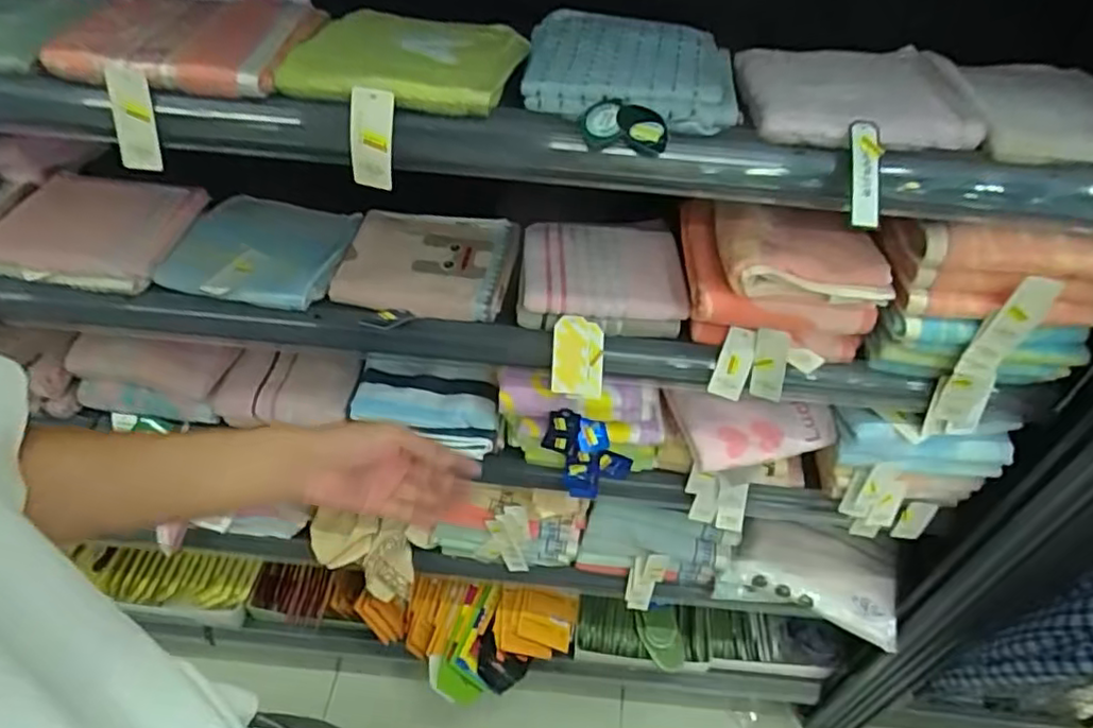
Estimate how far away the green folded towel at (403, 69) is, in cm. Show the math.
Edges: (290, 51), (511, 76)
Actual size ≈ 19.6 cm
Apparent size = √((511 - 290)² + (76 - 51)²) = 222 px
Focal length ≈ 660 px
Distance = focal length × actual size / apparent size = 660 × 19.6 / 222 = 58.3 cm
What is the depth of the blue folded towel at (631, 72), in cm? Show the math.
Edges: (520, 86), (742, 116)
Actual size ≈ 20.0 cm
Apparent size = √((742 - 520)² + (116 - 86)²) = 224 px
Distance = focal length × actual size / apparent size = 660 × 20.0 / 224 = 58.9 cm
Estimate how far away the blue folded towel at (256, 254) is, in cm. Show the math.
Edges: (153, 280), (360, 217)
Actual size ≈ 26.0 cm
Apparent size = √((360 - 153)² + (280 - 217)²) = 216 px
Distance = focal length × actual size / apparent size = 660 × 26.0 / 216 = 79.4 cm
